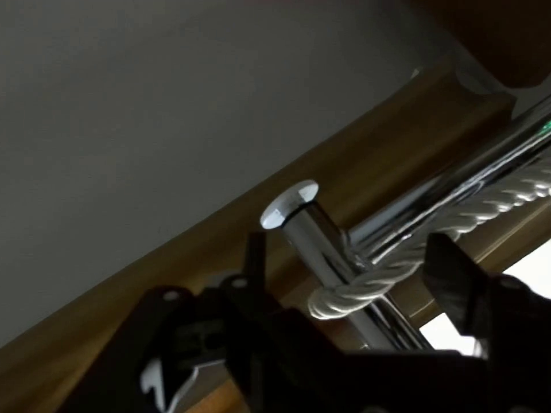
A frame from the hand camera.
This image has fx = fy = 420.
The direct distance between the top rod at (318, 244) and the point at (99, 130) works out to 110.6 cm.
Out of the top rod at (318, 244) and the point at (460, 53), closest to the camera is the top rod at (318, 244).
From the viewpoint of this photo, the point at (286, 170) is 103.1 cm away.
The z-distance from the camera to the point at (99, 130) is 116.4 cm.
